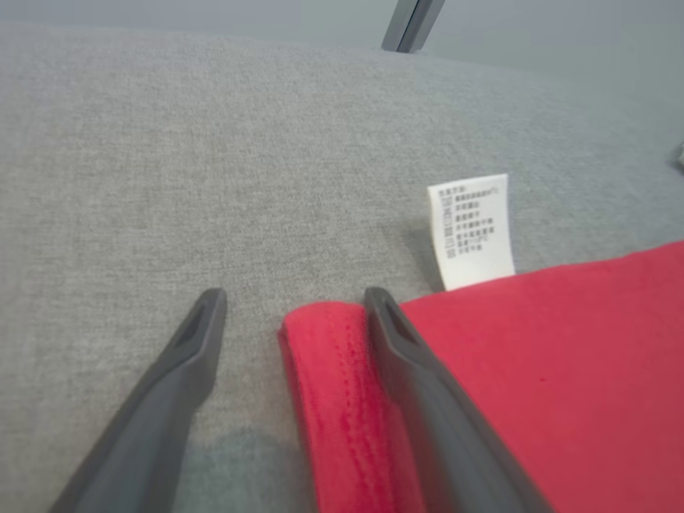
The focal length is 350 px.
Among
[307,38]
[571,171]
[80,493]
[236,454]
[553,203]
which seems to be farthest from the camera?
[307,38]

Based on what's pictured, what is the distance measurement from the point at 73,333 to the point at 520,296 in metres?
0.123

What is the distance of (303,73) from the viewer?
17.3 centimetres

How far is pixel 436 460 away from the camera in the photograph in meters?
0.064

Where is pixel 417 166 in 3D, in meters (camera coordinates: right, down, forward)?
(0.031, -0.037, 0.149)

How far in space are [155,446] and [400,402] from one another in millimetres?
49

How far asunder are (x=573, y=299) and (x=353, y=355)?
7.8cm

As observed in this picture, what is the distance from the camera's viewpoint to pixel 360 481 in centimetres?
7.4

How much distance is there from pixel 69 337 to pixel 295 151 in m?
0.095

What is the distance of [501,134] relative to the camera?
7.29 inches

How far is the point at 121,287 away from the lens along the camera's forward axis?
86 millimetres

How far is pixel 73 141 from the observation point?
0.356 ft

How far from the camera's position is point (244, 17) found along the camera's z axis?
407 millimetres

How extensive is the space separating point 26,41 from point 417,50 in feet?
1.680

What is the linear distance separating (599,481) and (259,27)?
503 mm

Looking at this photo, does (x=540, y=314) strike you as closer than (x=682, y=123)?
Yes

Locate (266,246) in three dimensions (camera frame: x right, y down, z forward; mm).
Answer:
(-23, -3, 106)

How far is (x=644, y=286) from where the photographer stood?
13.1cm

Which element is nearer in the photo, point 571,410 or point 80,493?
point 80,493

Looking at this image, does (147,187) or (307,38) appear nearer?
(147,187)

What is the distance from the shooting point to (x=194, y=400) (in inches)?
2.94

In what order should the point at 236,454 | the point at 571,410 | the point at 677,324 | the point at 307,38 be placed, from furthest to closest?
1. the point at 307,38
2. the point at 677,324
3. the point at 571,410
4. the point at 236,454

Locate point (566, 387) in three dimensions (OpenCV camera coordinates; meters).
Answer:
(0.060, 0.035, 0.101)
